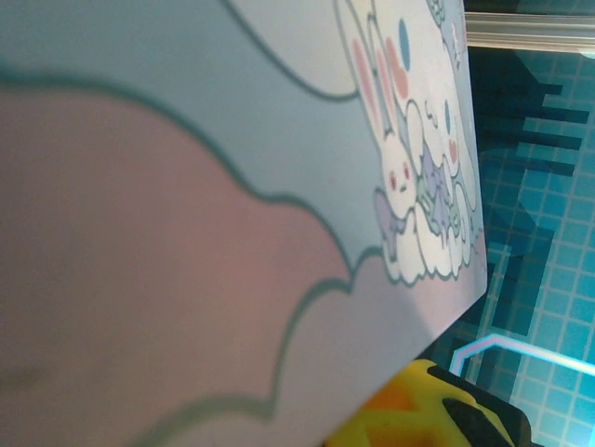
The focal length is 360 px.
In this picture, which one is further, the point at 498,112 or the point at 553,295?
the point at 498,112

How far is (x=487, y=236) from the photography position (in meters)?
0.60

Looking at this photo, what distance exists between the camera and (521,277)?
0.58 metres

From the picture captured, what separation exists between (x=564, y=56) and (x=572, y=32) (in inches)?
1.38

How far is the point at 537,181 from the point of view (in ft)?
1.92

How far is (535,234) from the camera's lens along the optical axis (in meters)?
0.58

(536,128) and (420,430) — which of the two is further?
(536,128)

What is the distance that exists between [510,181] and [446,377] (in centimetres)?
57.6

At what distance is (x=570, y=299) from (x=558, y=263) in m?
0.06

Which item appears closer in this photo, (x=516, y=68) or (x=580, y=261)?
(x=580, y=261)

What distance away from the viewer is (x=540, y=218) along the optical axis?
0.58m

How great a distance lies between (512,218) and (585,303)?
6.38 inches

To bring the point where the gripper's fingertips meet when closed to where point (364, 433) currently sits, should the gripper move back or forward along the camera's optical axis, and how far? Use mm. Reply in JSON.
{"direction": "back", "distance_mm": 36}

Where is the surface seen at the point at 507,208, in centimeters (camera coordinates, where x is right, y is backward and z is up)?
(34.8, -59.6, 2.5)

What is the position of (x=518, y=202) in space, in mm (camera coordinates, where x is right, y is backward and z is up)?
(364, -591, 34)

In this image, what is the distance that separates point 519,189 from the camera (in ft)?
1.94

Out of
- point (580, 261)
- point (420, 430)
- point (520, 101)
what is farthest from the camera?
point (520, 101)

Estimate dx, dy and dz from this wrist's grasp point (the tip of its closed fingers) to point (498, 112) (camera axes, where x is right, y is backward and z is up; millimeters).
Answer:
(342, -518, 222)

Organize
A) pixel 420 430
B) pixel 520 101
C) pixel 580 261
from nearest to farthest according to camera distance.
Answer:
1. pixel 420 430
2. pixel 580 261
3. pixel 520 101

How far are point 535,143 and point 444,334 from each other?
1.149ft

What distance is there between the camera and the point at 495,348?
1.920ft

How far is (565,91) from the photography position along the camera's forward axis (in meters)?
0.58

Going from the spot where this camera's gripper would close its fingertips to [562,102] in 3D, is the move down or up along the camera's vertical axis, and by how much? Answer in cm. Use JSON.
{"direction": "up", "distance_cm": 22.8}

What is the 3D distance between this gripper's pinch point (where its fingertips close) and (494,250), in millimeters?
601

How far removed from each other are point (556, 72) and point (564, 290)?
351 mm

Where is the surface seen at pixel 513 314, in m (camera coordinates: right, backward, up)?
(0.350, -0.580, -0.147)

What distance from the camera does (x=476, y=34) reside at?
2.012 feet
